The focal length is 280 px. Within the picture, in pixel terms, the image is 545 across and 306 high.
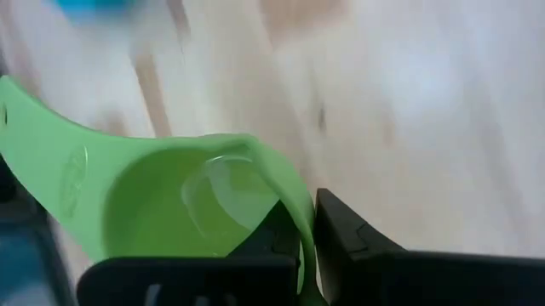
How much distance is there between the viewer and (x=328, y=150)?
149mm

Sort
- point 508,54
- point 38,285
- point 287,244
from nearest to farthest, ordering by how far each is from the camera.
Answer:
point 287,244, point 508,54, point 38,285

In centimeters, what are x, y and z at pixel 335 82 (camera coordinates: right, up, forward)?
(3.1, 4.0, 14.6)

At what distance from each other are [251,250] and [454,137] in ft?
0.41

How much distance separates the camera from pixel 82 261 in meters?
0.19

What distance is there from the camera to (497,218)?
0.440 ft

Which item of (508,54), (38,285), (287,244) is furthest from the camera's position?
(38,285)

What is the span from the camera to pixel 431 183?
5.48 inches

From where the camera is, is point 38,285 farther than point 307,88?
Yes

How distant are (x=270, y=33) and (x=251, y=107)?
42 millimetres

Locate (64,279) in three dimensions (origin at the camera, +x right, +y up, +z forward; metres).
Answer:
(-0.149, -0.085, 0.192)

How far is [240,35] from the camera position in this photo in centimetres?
15.5

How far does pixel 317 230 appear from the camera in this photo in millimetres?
88

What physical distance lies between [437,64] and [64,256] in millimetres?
261

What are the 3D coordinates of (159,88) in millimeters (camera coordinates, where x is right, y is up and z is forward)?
(-71, 42, 168)

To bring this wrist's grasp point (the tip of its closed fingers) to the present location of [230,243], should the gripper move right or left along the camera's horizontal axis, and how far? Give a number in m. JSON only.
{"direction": "left", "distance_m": 0.030}

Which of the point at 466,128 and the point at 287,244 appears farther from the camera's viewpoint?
the point at 466,128

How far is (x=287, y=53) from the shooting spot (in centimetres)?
15.0

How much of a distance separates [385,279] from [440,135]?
115 mm

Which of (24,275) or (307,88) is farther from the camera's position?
(24,275)

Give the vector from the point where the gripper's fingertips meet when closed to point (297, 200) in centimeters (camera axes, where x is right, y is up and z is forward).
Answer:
(-0.4, 0.5, -1.9)

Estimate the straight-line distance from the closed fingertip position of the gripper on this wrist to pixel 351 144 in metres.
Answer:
0.05

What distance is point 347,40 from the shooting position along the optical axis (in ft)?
0.47

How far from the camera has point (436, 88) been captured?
13.6 cm

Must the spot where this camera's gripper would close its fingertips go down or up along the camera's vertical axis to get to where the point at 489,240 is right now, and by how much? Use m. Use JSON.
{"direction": "down", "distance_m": 0.022}

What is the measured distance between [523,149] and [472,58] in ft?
0.16

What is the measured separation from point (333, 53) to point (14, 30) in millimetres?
216
